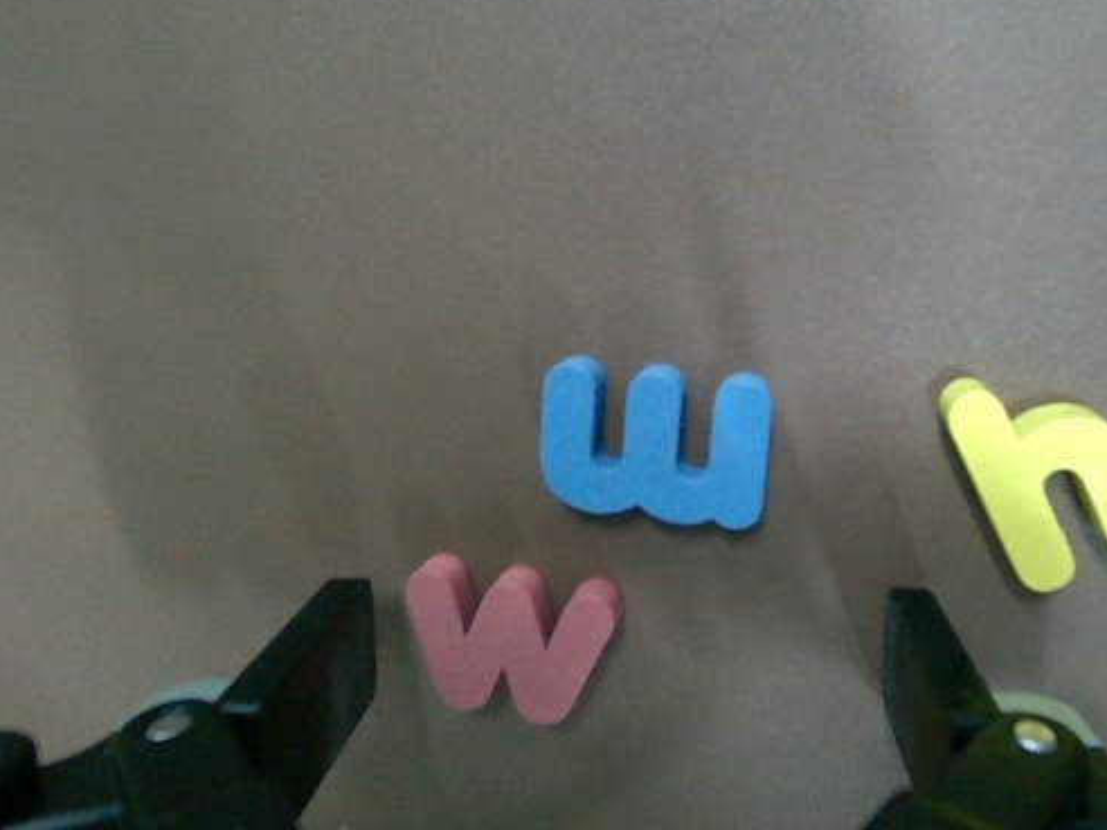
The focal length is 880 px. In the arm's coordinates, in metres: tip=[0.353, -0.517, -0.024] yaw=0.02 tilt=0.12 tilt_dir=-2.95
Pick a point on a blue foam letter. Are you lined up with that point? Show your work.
Blue foam letter: pixel (646, 480)
Spot straight below the gripper: (631, 629)
Gap right in the image ≈ 0.008 m
Gap up in the image ≈ 0.037 m
Image right, in the arm's axes = (cos(yaw), sin(yaw)) = (cos(0.02), sin(0.02)) = (1.000, 0.020)
Image up, in the arm's axes = (-sin(yaw), cos(yaw)) = (-0.020, 1.000)
Move = gap right × image right + gap up × image up = 0.008 × (1.000, 0.020) + 0.037 × (-0.020, 1.000) = (0.007, 0.037) m
Target = tip + move = (0.353, -0.517) + (0.007, 0.037) = (0.360, -0.480) m
Length of the move = √(0.007² + 0.037²) = 0.038 m
Lined up (within 0.02 m)? 0.038 ≥ 0.02, so no
